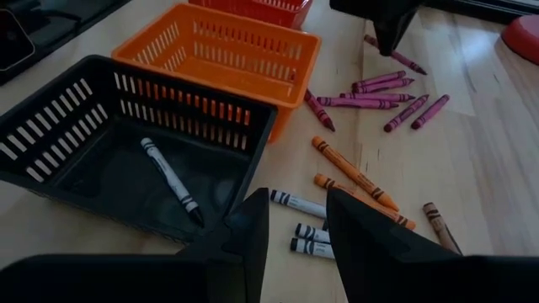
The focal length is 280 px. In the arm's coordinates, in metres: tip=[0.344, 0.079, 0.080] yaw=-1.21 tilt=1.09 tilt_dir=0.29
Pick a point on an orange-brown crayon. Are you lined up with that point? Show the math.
Orange-brown crayon: pixel (324, 182)
Where the gripper would land if lowered vertically: (269, 273)
Offset right in the image ≈ 0.043 m
Offset up in the image ≈ 0.070 m
Image right, in the arm's axes = (cos(yaw), sin(yaw)) = (cos(-1.21), sin(-1.21)) = (0.353, -0.936)
Image up, in the arm's axes = (-sin(yaw), cos(yaw)) = (0.936, 0.353)
Move = offset right × image right + offset up × image up = 0.043 × (0.353, -0.936) + 0.070 × (0.936, 0.353) = (0.081, -0.016) m
New position = tip + move = (0.344, 0.079) + (0.081, -0.016) = (0.425, 0.063) m
Length of the move = √(0.081² + (-0.016)²) = 0.083 m
Lined up (within 0.02 m)? 0.083 ≥ 0.02, so no
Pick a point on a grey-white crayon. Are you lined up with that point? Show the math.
Grey-white crayon: pixel (280, 197)
Where the gripper would land if lowered vertically: (269, 273)
Offset right in the image ≈ 0.006 m
Offset up in the image ≈ 0.052 m
Image right, in the arm's axes = (cos(yaw), sin(yaw)) = (cos(-1.21), sin(-1.21)) = (0.353, -0.936)
Image up, in the arm's axes = (-sin(yaw), cos(yaw)) = (0.936, 0.353)
Move = offset right × image right + offset up × image up = 0.006 × (0.353, -0.936) + 0.052 × (0.936, 0.353) = (0.051, 0.013) m
New position = tip + move = (0.344, 0.079) + (0.051, 0.013) = (0.395, 0.092) m
Length of the move = √(0.051² + 0.013²) = 0.053 m
Lined up (within 0.02 m)? 0.053 ≥ 0.02, so no
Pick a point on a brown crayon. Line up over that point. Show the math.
Brown crayon: pixel (322, 146)
Where the gripper would land if lowered vertically: (269, 273)
Offset right in the image ≈ 0.045 m
Offset up in the image ≈ 0.107 m
Image right, in the arm's axes = (cos(yaw), sin(yaw)) = (cos(-1.21), sin(-1.21)) = (0.353, -0.936)
Image up, in the arm's axes = (-sin(yaw), cos(yaw)) = (0.936, 0.353)
Move = offset right × image right + offset up × image up = 0.045 × (0.353, -0.936) + 0.107 × (0.936, 0.353) = (0.116, -0.004) m
New position = tip + move = (0.344, 0.079) + (0.116, -0.004) = (0.460, 0.075) m
Length of the move = √(0.116² + (-0.004)²) = 0.116 m
Lined up before the move (within 0.02 m)? 0.116 ≥ 0.02, so no
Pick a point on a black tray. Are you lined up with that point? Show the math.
Black tray: pixel (111, 103)
Where the gripper would land if lowered vertically: (269, 273)
Offset right in the image ≈ -0.139 m
Offset up in the image ≈ 0.123 m
Image right, in the arm's axes = (cos(yaw), sin(yaw)) = (cos(-1.21), sin(-1.21)) = (0.353, -0.936)
Image up, in the arm's axes = (-sin(yaw), cos(yaw)) = (0.936, 0.353)
Move = offset right × image right + offset up × image up = -0.139 × (0.353, -0.936) + 0.123 × (0.936, 0.353) = (0.066, 0.174) m
New position = tip + move = (0.344, 0.079) + (0.066, 0.174) = (0.410, 0.253) m
Length of the move = √(0.066² + 0.174²) = 0.186 m
Lined up (within 0.02 m)? 0.186 ≥ 0.02, so no
